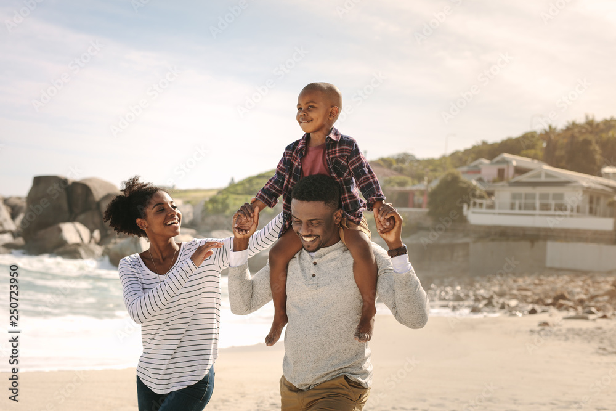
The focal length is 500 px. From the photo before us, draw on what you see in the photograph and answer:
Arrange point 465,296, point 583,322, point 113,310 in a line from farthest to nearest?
1. point 465,296
2. point 113,310
3. point 583,322

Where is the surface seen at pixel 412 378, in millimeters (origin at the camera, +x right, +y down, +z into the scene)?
(1845, 3048, 8789)

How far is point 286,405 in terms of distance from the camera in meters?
2.37

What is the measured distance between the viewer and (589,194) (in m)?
28.9

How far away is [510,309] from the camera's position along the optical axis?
1683 cm

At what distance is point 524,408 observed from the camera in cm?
711

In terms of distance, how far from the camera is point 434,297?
21.3 meters

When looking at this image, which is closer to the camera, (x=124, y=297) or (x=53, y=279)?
(x=124, y=297)

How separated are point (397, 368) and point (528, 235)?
21508 millimetres

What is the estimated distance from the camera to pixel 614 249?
82.9ft

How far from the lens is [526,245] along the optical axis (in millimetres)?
27859

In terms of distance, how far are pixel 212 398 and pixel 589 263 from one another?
24085mm

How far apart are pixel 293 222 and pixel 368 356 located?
29.4 inches

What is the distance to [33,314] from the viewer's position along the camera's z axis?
14656mm

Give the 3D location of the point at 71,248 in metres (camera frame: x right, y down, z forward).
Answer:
(-14.25, 2.56, 30.00)

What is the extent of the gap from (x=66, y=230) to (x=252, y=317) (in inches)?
864

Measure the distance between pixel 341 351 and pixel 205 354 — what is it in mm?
797

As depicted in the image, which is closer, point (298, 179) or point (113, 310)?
point (298, 179)

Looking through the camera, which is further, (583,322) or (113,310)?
(113,310)

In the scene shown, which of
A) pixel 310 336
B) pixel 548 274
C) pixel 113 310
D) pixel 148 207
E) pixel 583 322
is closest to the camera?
pixel 310 336

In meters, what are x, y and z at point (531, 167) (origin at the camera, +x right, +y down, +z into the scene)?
(17.15, -2.93, 38.19)

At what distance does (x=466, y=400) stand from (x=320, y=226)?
6.31 metres

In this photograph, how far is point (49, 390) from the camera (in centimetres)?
718
